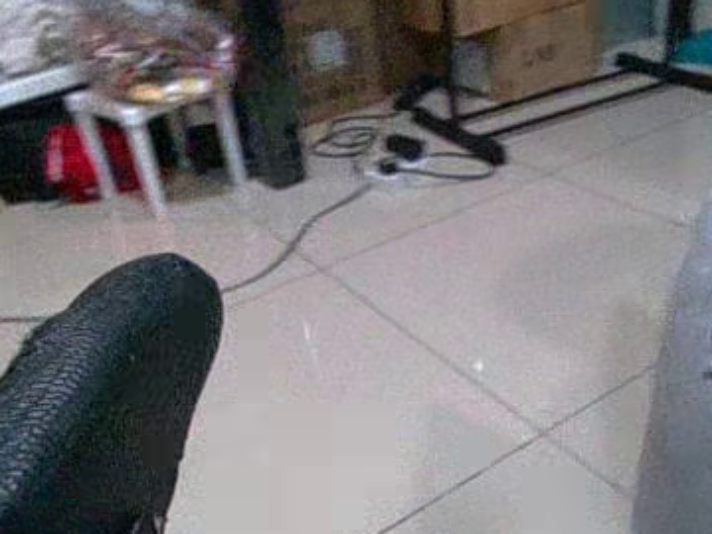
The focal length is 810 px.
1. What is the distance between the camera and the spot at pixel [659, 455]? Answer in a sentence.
The spot at pixel [659, 455] has a depth from the camera of 676 millimetres.
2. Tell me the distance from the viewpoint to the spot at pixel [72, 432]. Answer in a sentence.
Looking through the camera, the spot at pixel [72, 432] is about 67 millimetres away.
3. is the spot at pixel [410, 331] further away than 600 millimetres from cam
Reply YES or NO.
YES.
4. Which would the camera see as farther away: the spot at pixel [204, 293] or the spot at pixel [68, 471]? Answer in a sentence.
For the spot at pixel [204, 293] versus the spot at pixel [68, 471], the deeper object is the spot at pixel [204, 293].
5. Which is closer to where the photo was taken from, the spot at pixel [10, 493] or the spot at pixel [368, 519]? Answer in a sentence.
Looking at the spot at pixel [10, 493] and the spot at pixel [368, 519], what sits nearer the lens is the spot at pixel [10, 493].
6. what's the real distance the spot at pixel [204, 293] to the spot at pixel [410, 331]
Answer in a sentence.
The spot at pixel [410, 331] lies at a distance from the spot at pixel [204, 293] of about 1134 millimetres.
